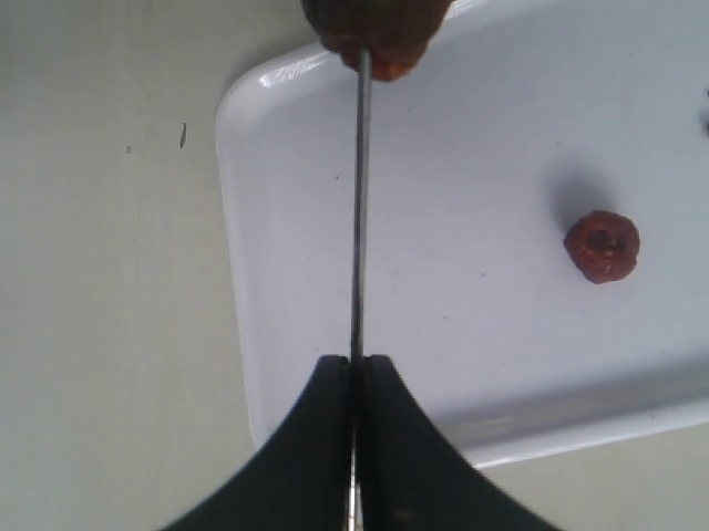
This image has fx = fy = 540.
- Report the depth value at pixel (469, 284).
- 0.206 m
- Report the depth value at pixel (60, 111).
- 0.302 m
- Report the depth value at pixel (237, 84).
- 0.257 m
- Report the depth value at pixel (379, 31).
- 0.093 m
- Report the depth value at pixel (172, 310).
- 0.242 m
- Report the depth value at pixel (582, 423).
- 0.177 m
